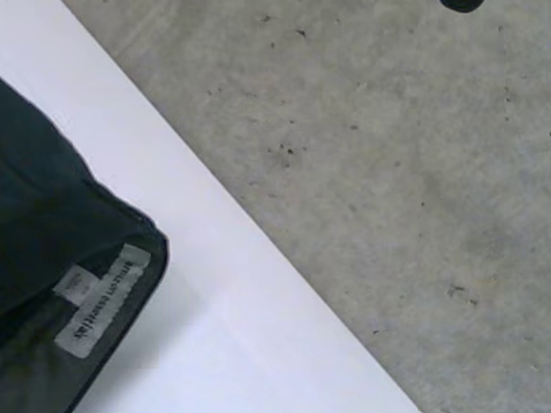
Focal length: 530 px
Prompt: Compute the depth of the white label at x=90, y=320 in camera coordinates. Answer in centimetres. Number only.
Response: 26.3

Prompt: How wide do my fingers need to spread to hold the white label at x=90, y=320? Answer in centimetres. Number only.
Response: 1.8

